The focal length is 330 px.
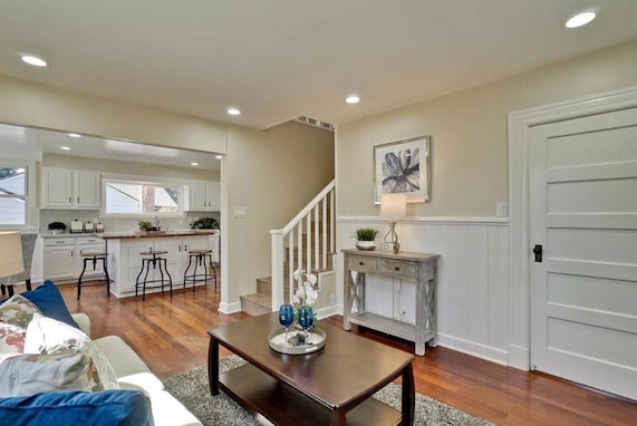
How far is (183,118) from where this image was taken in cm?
380

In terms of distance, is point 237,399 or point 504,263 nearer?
point 237,399

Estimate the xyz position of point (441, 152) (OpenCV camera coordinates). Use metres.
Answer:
(1.15, -0.57, 3.13)

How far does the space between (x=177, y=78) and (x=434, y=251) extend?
2.72m

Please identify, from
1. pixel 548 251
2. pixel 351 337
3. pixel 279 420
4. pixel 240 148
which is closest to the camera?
pixel 279 420

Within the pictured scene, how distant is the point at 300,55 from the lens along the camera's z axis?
94.6 inches

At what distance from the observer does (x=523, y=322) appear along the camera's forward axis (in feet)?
8.56

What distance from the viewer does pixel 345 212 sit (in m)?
4.00

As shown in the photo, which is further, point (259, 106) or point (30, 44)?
point (259, 106)

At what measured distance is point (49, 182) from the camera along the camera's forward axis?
5966 mm

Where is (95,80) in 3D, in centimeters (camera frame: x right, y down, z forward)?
(-186, -110, 283)

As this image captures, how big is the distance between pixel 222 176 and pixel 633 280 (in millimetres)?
3997

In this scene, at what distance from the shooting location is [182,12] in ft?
6.31

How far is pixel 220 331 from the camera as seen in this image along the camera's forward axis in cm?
212

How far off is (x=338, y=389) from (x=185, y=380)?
1.46 m

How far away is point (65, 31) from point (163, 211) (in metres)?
5.86

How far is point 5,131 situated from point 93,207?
7.53 ft

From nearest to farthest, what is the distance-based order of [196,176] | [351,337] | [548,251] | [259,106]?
[351,337] → [548,251] → [259,106] → [196,176]

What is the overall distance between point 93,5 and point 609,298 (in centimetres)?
366

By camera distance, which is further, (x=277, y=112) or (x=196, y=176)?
(x=196, y=176)

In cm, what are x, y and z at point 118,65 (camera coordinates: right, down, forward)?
(-150, -111, 255)

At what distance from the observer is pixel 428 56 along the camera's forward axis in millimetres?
2400

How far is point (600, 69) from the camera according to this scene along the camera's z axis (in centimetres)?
231
